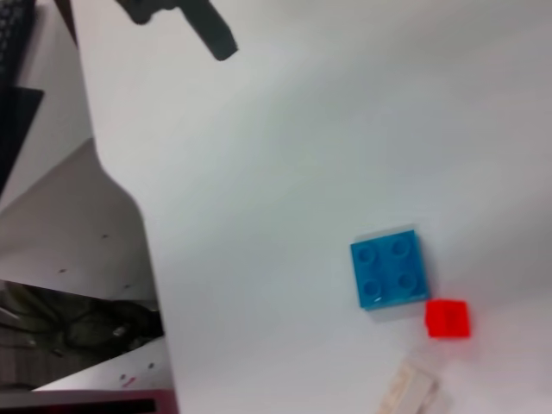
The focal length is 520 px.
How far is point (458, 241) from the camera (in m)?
0.242
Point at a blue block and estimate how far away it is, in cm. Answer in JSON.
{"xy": [388, 263], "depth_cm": 24.4}
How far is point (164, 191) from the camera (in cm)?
32.1
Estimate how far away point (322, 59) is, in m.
0.298
